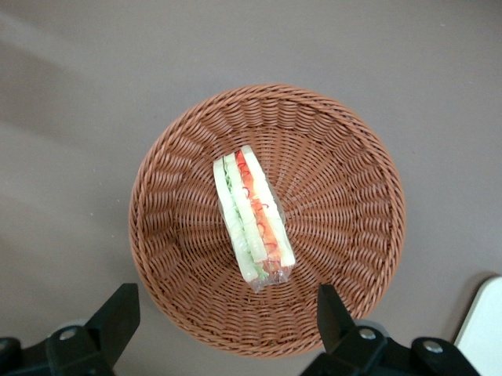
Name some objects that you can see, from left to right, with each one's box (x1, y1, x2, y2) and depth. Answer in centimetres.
brown wicker basket: [129, 85, 405, 357], 36.2 cm
wrapped sandwich: [213, 146, 296, 292], 25.6 cm
white plastic object: [455, 277, 502, 376], 39.6 cm

